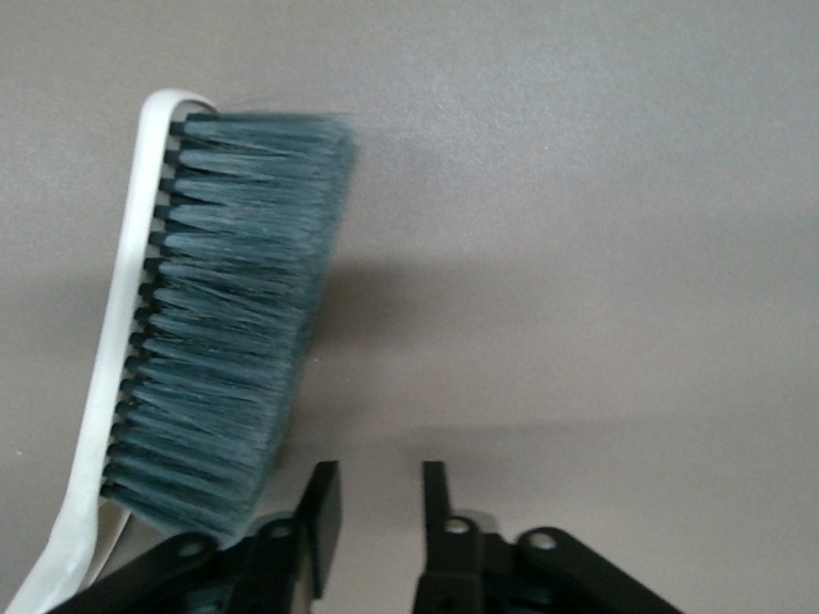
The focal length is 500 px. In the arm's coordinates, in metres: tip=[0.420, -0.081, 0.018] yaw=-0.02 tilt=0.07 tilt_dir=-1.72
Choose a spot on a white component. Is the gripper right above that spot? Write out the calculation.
White component: at (90, 523)
Where the gripper would land: (384, 451)
Gap right in the image ≈ -0.099 m
Gap up in the image ≈ -0.012 m
Image right, in the arm's axes = (cos(yaw), sin(yaw)) = (cos(-0.02), sin(-0.02)) = (1.000, -0.020)
Image up, in the arm's axes = (-sin(yaw), cos(yaw)) = (0.020, 1.000)
Move = gap right · image right + gap up · image up = -0.099 · (1.000, -0.020) + (-0.012) · (0.020, 1.000) = (-0.099, -0.010) m
New position = tip + move = (0.420, -0.081) + (-0.099, -0.010) = (0.321, -0.091) m
Distance to move = √((-0.099)² + (-0.010)²) = 0.100 m
Lined up (within 0.02 m)? 0.100 ≥ 0.02, so no
